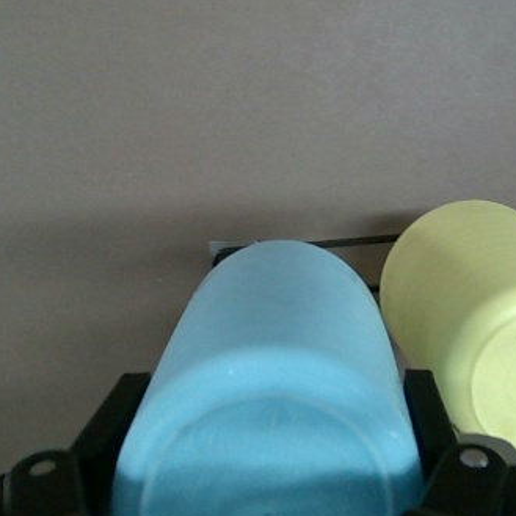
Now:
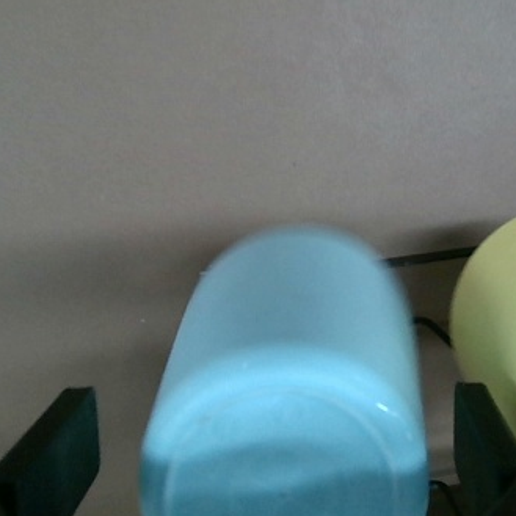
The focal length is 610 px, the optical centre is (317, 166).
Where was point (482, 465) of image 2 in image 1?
on the gripper
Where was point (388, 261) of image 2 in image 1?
[363, 239]
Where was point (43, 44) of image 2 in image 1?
[85, 43]
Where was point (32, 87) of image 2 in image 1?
[74, 78]
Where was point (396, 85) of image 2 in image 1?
[380, 93]
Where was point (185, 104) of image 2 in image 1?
[204, 100]
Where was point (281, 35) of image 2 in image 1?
[287, 46]
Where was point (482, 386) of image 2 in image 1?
on the gripper
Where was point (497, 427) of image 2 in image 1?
on the gripper
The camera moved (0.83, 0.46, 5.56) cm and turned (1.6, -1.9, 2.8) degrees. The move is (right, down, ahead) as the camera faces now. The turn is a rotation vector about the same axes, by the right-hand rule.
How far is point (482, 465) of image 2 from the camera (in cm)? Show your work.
Same point in image 1: it moves with the camera, so can't triangulate
Estimated depth ≈ 12.2 cm
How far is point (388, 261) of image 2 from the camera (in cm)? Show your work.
Same point in image 1: (363, 239)
Lens distortion: small
Corrected for the turn = (363, 239) rotated by (-1.6, 1.9, -2.8) degrees = (388, 254)
Parallax in y = 254 - 261 = -7 px, too small to triangulate
Estimated depth ≈ 28.0 cm
